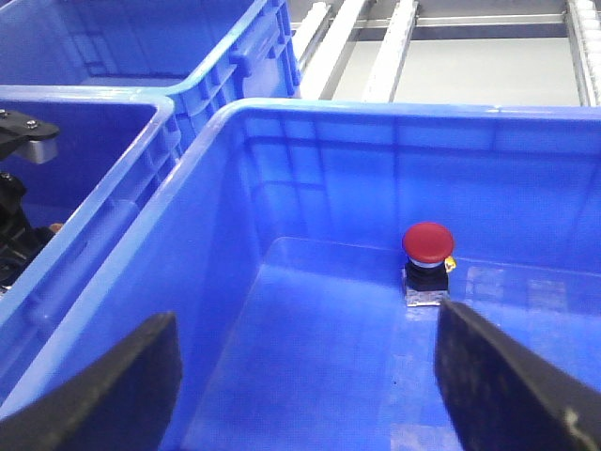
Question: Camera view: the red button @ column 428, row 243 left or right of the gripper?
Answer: right

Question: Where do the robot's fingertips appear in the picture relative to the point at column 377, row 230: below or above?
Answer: below

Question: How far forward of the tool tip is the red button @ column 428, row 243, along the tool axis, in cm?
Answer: approx. 21.5 centimetres

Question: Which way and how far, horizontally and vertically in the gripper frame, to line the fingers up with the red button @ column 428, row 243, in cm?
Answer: right 9.6 centimetres; down 7.0 centimetres

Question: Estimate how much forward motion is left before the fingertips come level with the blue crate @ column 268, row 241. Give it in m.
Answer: approx. 0.318 metres

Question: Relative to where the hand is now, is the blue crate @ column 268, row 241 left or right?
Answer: left

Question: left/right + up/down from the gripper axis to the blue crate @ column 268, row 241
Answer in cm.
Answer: left 3.2 centimetres; down 11.3 centimetres

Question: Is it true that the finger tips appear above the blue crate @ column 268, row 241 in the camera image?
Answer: no

